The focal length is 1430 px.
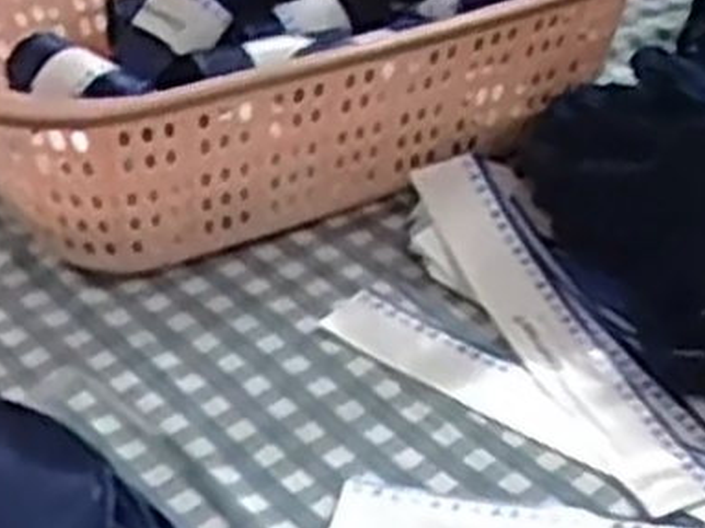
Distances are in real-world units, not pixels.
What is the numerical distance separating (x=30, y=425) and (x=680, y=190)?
0.888 feet

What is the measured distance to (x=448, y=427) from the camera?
566 millimetres

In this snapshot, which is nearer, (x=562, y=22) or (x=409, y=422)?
(x=409, y=422)

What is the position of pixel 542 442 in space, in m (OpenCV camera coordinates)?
(0.075, 0.071, 0.560)

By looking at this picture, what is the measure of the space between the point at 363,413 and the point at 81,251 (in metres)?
0.15

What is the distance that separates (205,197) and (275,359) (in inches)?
3.09

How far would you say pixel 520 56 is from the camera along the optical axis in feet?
2.21

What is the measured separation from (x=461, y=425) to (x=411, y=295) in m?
0.09

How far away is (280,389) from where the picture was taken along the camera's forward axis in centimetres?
59.0

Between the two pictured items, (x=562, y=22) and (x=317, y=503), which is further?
(x=562, y=22)

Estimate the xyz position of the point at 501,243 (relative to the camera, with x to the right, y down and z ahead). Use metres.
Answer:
(0.067, -0.009, 0.641)

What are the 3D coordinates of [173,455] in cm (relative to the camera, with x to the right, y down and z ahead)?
(-6.8, 7.4, 55.3)

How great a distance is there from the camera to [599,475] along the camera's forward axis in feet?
1.77

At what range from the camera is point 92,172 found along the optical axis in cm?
59.5

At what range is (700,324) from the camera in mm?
584

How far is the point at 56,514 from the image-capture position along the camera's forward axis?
453mm

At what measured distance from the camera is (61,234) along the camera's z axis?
0.63 m

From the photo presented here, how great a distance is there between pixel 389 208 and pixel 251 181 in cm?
8.8

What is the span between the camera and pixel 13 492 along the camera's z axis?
45.4 cm

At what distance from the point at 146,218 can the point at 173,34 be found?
0.513ft
